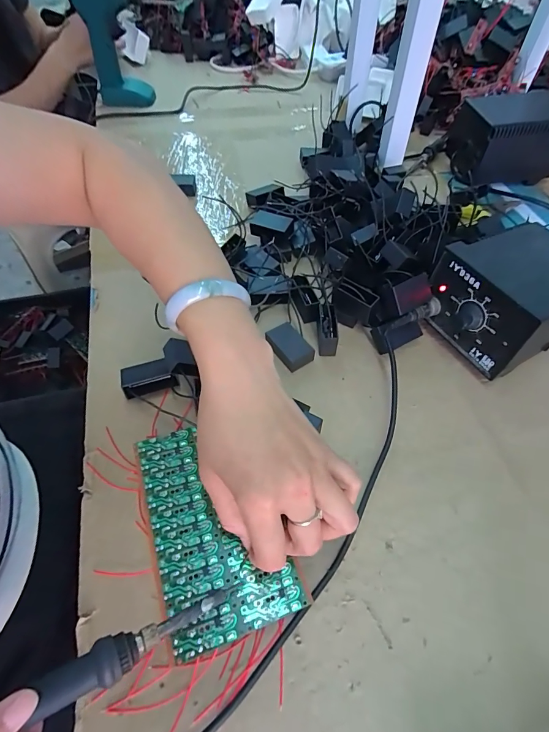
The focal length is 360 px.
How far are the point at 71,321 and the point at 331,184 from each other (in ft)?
2.269

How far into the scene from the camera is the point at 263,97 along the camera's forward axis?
0.761 metres

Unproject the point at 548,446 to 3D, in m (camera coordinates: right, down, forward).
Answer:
(0.245, 0.073, 0.303)

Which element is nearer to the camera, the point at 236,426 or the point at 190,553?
the point at 236,426

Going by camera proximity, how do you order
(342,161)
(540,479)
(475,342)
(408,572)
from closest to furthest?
1. (408,572)
2. (540,479)
3. (475,342)
4. (342,161)

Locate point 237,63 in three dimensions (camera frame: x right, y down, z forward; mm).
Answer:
(-80, -684, 870)

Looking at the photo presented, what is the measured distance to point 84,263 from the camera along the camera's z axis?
154.5 centimetres

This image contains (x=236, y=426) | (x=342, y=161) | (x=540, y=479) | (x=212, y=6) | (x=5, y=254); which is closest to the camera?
(x=236, y=426)

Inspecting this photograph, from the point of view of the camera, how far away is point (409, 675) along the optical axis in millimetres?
220

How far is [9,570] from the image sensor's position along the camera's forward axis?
1.077 feet

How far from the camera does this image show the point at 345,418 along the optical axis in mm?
335

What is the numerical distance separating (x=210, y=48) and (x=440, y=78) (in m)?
0.514

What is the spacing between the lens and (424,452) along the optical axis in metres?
0.308

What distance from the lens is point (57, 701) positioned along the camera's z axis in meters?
0.175

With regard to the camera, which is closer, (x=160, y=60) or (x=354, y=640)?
(x=354, y=640)

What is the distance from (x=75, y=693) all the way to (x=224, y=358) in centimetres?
18.8

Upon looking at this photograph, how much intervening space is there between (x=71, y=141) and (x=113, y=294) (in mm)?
185

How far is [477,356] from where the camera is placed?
13.65 inches

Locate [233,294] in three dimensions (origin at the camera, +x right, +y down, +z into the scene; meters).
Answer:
(-0.027, -0.048, 0.259)

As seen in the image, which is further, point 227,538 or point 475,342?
point 475,342

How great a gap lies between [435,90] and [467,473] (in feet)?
2.306

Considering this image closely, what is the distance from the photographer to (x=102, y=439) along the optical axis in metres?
0.322

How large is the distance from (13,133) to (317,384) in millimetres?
288
